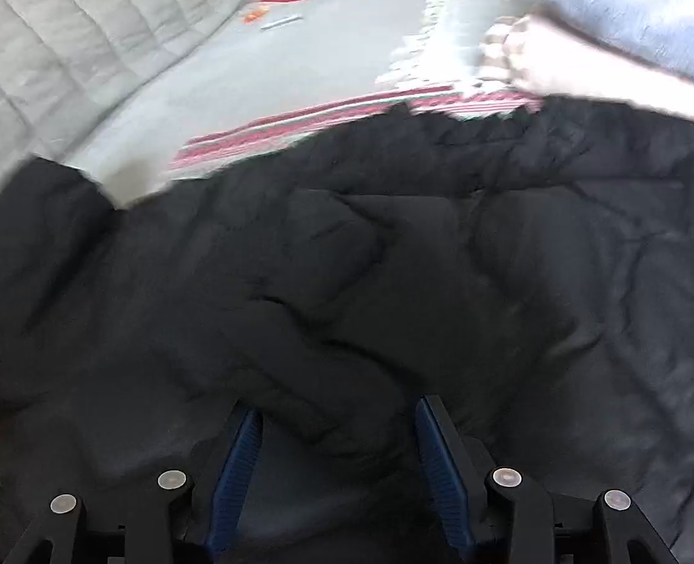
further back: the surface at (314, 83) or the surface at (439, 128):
The surface at (314, 83).
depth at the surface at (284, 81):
44.6 centimetres.
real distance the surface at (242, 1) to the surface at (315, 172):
121.7 centimetres.
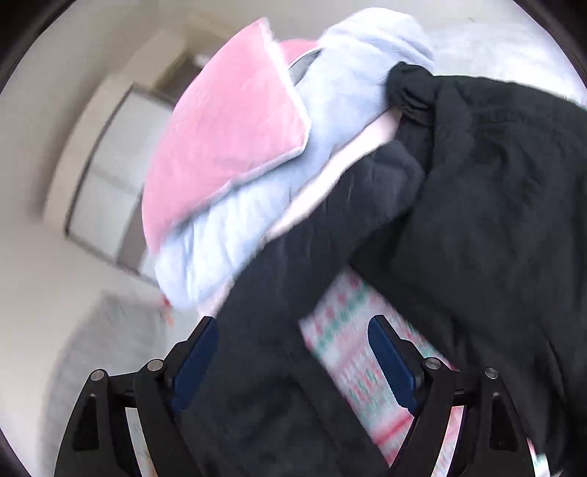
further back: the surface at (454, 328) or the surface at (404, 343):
The surface at (454, 328).
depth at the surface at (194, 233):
55.8 centimetres.
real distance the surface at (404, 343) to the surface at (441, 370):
2.2 centimetres.
